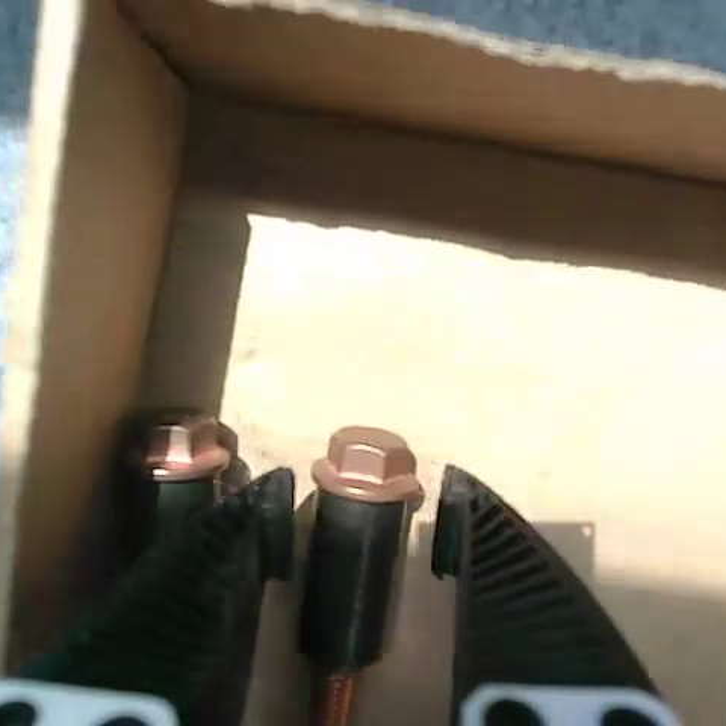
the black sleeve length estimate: 3.1 cm
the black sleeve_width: 1.5 cm
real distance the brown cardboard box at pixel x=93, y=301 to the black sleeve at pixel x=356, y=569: 6.1 cm
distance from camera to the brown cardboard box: 10.3 cm
